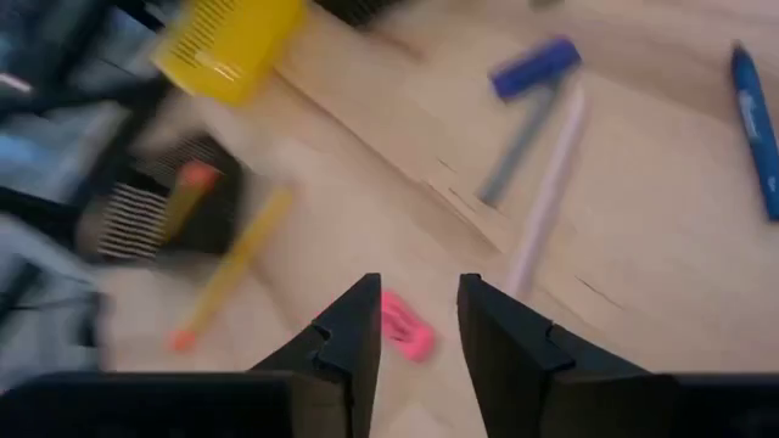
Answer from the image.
If the thin pale pink stick located at column 542, row 217 is to end up where the pink eraser located at column 407, row 330 is now, must it go right or left in the camera view?
A. right
B. left
B. left
If a robot misplaced the pink eraser located at column 407, row 330 onto the thin pale pink stick located at column 542, row 217's location, which direction in the image fixes it, right or left?
A. right
B. left
B. left
Taking image rows numbered from the bottom, is the row of the pink eraser located at column 407, row 330 minus the row of the thin pale pink stick located at column 542, row 217 negative or positive?
A. negative
B. positive
A. negative
Ranking the objects by how close they appear to the image's bottom edge, closest first, does the thin pale pink stick located at column 542, row 217 rank above the pink eraser located at column 407, row 330?
A. no
B. yes
A. no
